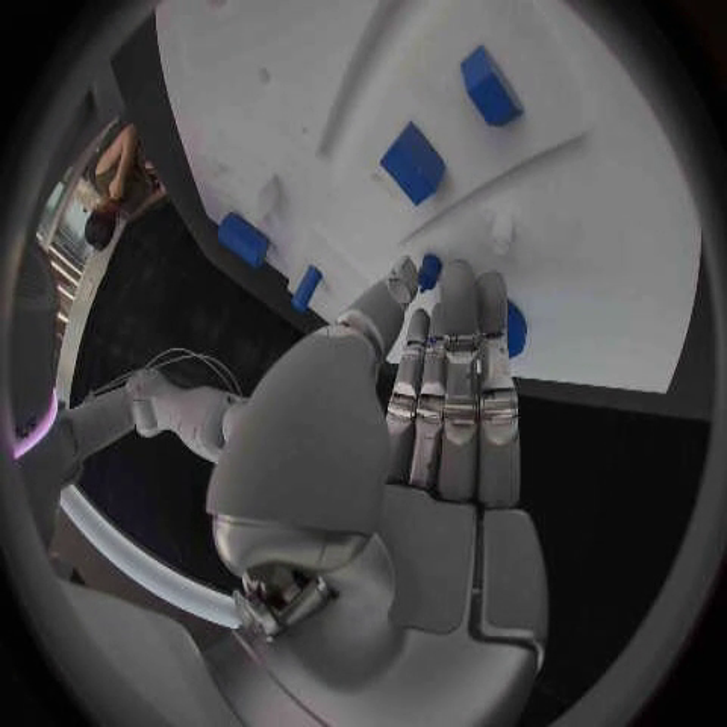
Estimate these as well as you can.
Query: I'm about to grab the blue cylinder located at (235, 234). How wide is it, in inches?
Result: Approximately 1.2 in.
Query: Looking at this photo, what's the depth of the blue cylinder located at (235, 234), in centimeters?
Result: It's roughly 18.4 cm from the lens.
